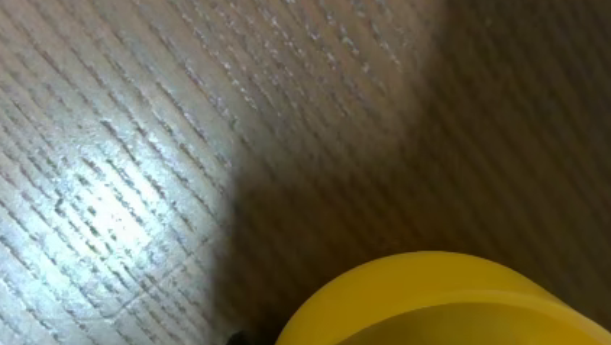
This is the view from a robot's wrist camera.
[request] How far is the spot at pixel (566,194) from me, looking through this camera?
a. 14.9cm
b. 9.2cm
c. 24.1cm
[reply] b
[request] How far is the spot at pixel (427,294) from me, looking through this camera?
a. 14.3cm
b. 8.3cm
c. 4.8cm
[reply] b
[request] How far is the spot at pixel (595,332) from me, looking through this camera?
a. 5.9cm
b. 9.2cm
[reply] b
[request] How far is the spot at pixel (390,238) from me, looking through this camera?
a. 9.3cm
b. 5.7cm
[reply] a
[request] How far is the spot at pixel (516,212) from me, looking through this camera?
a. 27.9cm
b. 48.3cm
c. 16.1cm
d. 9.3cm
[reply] d
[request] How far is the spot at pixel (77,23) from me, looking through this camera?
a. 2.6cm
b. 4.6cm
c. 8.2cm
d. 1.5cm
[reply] c
